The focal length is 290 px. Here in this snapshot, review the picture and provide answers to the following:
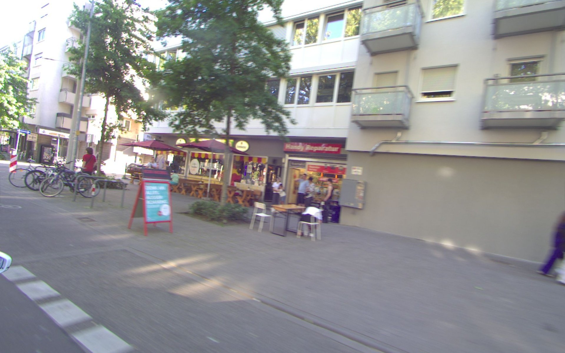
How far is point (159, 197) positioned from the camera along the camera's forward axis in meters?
6.60

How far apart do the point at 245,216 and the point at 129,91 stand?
28.2 ft

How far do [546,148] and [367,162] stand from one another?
519 centimetres

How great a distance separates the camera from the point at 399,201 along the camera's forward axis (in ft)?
34.7

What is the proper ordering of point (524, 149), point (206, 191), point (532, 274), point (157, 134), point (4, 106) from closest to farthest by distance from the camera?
1. point (532, 274)
2. point (524, 149)
3. point (206, 191)
4. point (157, 134)
5. point (4, 106)

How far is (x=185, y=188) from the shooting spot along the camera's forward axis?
1627 cm

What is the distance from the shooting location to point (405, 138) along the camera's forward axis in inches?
409

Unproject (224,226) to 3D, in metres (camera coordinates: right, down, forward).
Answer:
(-1.71, 1.17, 8.31)

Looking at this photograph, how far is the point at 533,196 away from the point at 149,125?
1744 centimetres

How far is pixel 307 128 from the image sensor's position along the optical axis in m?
12.9

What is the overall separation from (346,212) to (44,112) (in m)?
35.6

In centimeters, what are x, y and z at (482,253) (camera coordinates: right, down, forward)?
(609, 203, 889)

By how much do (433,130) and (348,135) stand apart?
3046mm

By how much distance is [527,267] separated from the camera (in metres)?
7.68

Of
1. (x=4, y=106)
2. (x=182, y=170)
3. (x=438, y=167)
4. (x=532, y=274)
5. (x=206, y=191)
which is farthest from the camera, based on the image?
(x=4, y=106)

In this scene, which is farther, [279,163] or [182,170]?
[182,170]

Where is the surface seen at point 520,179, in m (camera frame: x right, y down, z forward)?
(7.08, -0.14, 8.69)

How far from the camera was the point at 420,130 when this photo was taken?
10.1m

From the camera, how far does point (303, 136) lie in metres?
13.0

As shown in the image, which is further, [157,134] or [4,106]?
[4,106]

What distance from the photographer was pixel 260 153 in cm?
1552

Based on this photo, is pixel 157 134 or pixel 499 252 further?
pixel 157 134

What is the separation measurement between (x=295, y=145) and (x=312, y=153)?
37.2 inches
